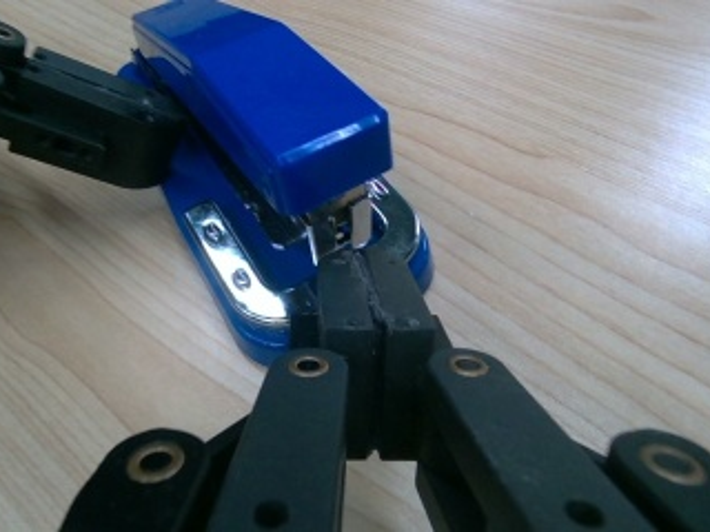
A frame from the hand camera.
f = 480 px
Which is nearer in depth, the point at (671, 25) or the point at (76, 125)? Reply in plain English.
The point at (76, 125) is closer to the camera.
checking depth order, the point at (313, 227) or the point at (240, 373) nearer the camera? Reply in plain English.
That would be the point at (313, 227).
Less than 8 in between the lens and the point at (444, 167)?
yes
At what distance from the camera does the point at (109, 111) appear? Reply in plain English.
Approximately 5 in.
